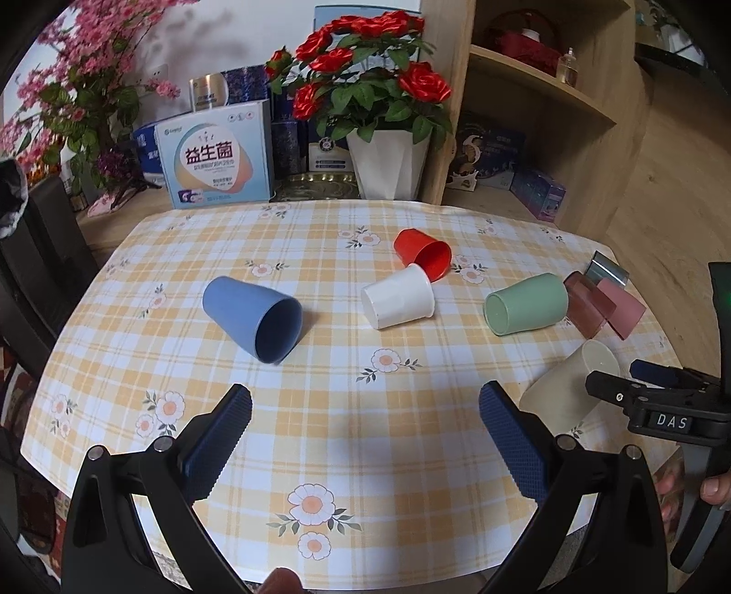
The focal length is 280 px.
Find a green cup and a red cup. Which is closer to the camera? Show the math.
Green cup: pixel (537, 302), depth: about 29.7 cm
Red cup: pixel (415, 246), depth: about 35.9 cm
Compare the depths: 29.7 < 35.9
Closer to the camera: green cup
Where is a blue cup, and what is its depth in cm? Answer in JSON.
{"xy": [260, 318], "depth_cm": 23.5}
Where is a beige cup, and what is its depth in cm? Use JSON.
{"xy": [559, 399], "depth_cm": 20.3}
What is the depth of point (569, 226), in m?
0.591
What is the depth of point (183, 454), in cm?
6.1
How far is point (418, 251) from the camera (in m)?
0.348
